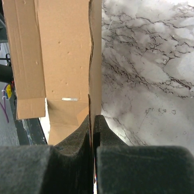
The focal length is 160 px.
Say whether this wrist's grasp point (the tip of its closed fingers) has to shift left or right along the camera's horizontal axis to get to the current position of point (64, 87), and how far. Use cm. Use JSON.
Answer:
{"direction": "left", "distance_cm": 3.4}

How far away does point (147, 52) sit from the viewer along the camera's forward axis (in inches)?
9.42

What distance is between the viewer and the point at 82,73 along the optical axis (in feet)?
0.55

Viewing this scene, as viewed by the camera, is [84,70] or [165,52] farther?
[165,52]

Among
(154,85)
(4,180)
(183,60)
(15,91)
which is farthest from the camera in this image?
(15,91)

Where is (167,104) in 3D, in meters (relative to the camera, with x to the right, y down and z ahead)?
(0.095, 0.011, 0.209)

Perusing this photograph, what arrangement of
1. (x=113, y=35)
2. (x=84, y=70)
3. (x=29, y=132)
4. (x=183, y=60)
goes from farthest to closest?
(x=29, y=132) > (x=113, y=35) > (x=183, y=60) > (x=84, y=70)

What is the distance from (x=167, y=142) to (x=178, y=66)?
102 millimetres

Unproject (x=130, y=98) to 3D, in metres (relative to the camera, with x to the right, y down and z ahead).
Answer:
(0.053, 0.003, 0.250)

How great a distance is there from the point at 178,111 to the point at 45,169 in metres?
0.20

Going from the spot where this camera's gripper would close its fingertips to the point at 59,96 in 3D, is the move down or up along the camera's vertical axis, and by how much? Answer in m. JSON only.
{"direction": "up", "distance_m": 0.020}

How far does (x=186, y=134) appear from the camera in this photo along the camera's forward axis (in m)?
0.19

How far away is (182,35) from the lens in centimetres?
20.8

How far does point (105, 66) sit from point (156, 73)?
102 millimetres

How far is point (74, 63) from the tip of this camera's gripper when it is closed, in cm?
6.0

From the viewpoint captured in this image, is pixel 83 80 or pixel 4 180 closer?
pixel 4 180

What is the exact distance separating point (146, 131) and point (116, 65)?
12.3cm

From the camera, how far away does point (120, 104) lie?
0.26 metres

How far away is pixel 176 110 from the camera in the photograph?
0.659 ft

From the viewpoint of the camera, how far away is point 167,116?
0.21 meters

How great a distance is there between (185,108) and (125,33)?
0.527 feet

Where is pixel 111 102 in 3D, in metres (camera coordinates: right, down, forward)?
(0.026, 0.010, 0.274)

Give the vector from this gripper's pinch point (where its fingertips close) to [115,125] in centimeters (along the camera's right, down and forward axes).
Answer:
(3.2, 2.8, 11.4)

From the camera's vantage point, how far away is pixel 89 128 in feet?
0.35

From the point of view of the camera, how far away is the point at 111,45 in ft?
0.96

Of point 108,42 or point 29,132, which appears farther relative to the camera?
point 29,132

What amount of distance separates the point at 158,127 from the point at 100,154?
20.0cm
